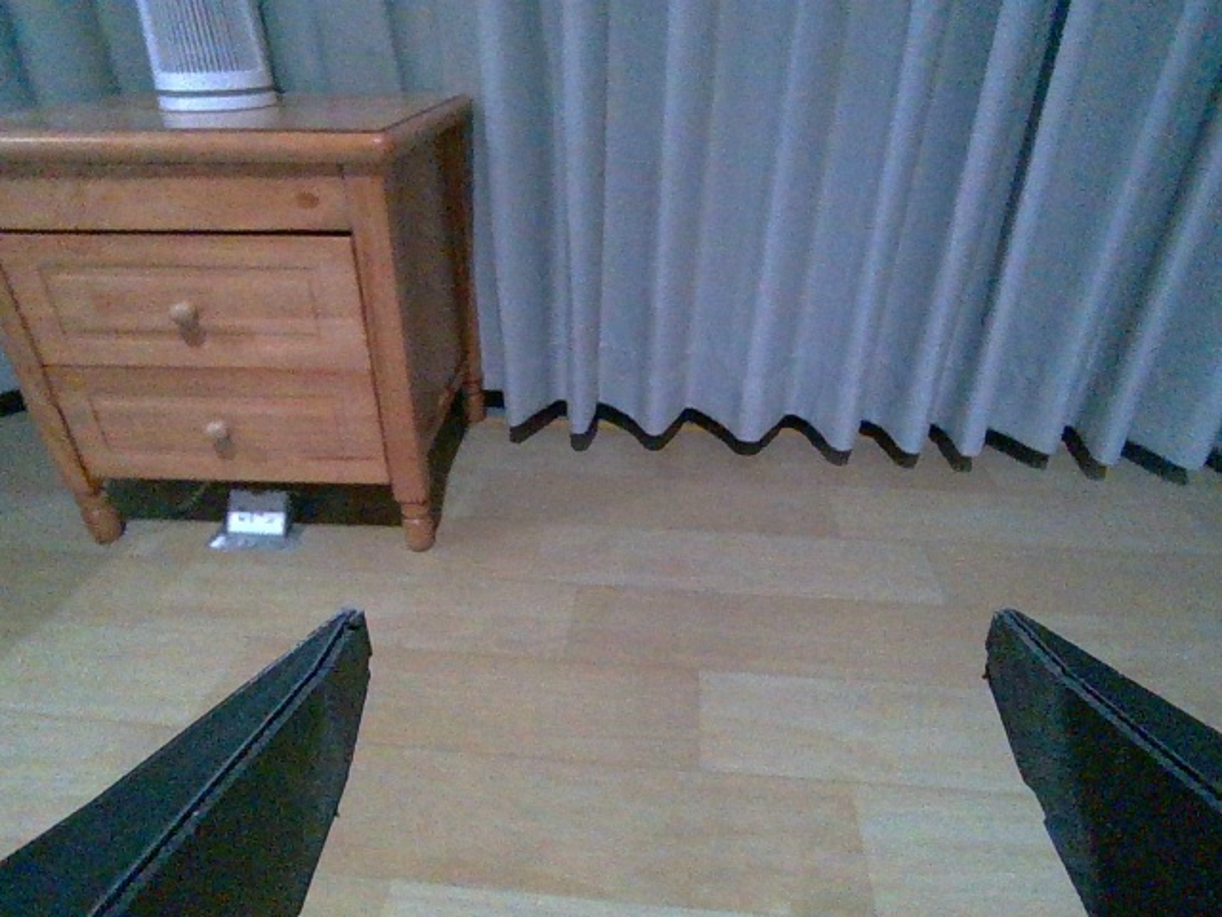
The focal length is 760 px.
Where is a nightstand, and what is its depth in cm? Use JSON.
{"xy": [239, 304], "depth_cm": 79.4}
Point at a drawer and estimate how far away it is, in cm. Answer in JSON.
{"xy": [107, 300], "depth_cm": 79.7}
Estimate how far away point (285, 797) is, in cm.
7.9
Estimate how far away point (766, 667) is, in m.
0.83
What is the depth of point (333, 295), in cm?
78.6
